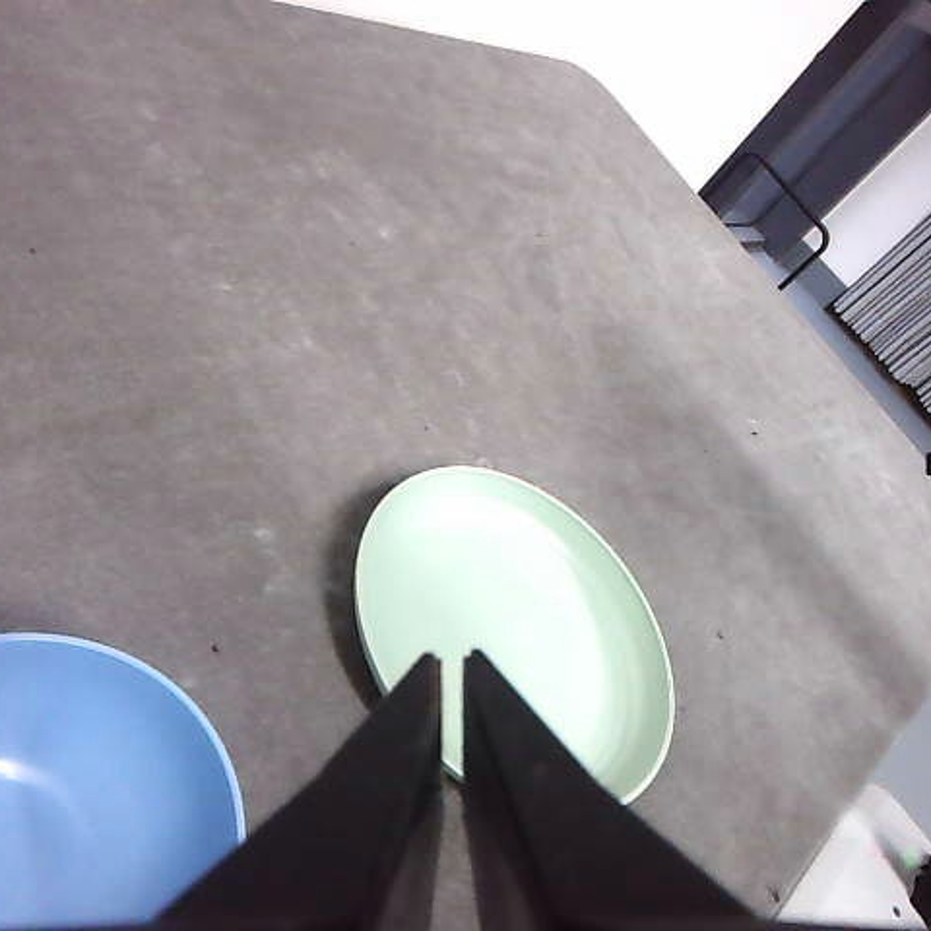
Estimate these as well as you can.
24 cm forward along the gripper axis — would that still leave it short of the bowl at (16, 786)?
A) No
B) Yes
A
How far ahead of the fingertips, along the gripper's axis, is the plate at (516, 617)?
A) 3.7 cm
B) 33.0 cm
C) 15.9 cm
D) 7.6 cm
B
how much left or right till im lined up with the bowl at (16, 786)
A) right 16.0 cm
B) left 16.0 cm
B
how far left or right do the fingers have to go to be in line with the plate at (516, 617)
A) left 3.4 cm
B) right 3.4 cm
B
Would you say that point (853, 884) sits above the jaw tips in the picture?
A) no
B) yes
A
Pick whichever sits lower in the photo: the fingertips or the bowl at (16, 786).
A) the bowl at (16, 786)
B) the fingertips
A
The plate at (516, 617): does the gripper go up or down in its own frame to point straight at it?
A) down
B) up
A
